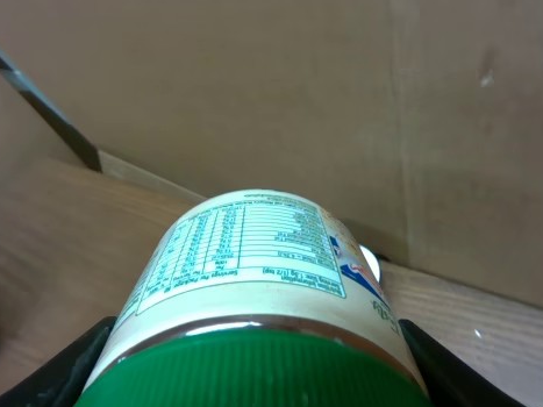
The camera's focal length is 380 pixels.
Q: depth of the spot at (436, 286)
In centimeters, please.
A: 35 cm
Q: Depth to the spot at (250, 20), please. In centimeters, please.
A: 22 cm
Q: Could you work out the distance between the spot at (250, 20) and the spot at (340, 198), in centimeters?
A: 17 cm
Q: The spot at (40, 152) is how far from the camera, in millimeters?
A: 812 mm
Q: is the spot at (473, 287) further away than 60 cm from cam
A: No
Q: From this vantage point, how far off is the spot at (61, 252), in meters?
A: 0.55 m
